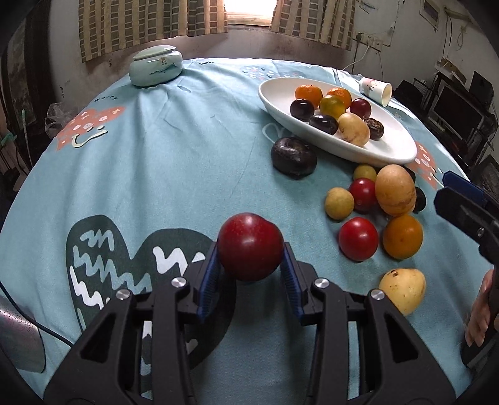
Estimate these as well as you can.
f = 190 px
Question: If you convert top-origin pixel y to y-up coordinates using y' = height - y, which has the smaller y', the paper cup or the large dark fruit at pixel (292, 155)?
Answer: the large dark fruit

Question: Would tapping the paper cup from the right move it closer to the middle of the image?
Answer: yes

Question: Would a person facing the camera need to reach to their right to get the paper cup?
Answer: no

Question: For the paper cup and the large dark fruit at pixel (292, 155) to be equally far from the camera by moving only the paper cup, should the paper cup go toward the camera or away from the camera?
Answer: toward the camera

